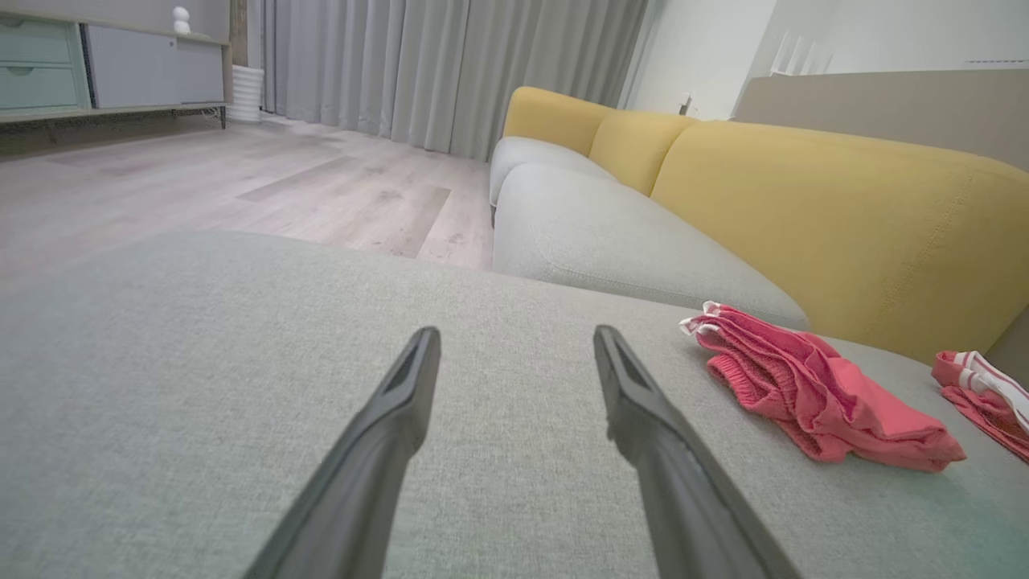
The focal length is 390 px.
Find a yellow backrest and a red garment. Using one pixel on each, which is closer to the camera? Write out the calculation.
Yellow backrest: pixel (880, 223), depth ≈ 68.5 cm
Red garment: pixel (798, 384), depth ≈ 27.1 cm
Depths: 27.1 < 68.5
Closer: red garment
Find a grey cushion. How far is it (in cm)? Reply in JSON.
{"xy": [584, 236], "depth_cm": 73.7}
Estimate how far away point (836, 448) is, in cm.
26.1
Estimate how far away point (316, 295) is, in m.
0.32
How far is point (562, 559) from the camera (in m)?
0.18
